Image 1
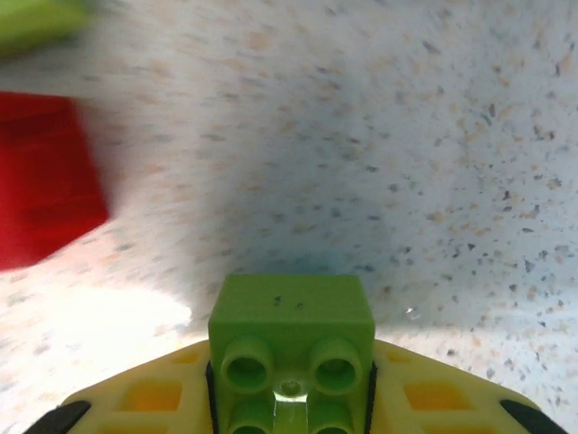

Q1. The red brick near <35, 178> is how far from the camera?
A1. 7.1 cm

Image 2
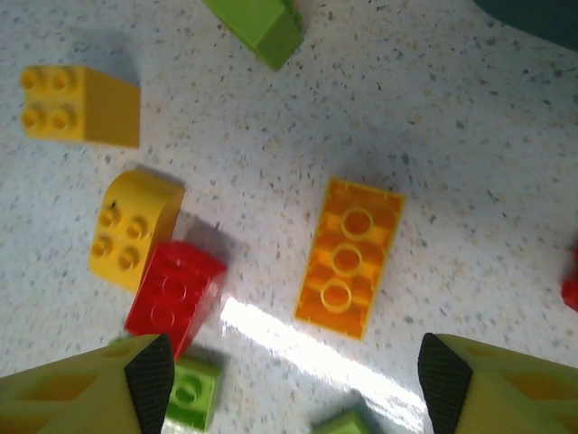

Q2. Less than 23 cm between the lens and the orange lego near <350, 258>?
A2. Yes

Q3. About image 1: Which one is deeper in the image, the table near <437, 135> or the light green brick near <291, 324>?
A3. The table

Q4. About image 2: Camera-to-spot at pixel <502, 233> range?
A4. 15.2 cm

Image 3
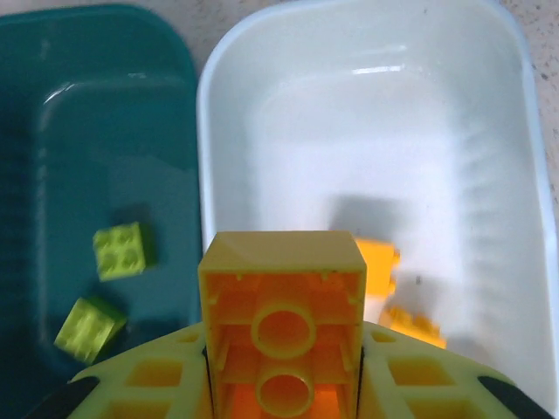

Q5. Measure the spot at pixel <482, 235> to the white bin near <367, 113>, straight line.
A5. 10.5 cm

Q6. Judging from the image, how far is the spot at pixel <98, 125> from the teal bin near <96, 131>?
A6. 0.5 cm

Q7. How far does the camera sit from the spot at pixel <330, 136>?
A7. 23.0 cm

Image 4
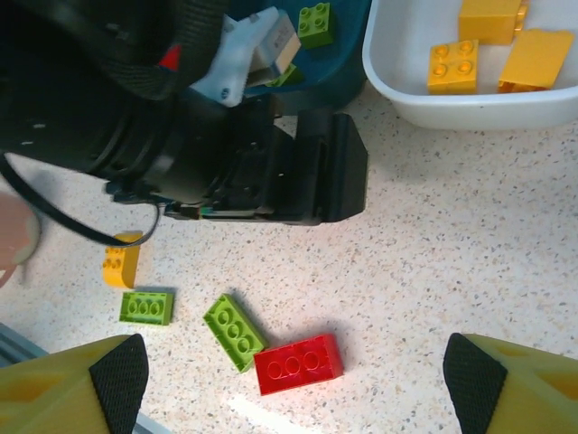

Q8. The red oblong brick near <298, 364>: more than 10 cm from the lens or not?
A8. Yes

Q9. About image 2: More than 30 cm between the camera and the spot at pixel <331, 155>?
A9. No

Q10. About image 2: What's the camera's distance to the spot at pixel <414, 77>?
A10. 15.4 cm

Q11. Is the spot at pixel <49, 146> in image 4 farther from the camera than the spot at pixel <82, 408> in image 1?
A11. Yes

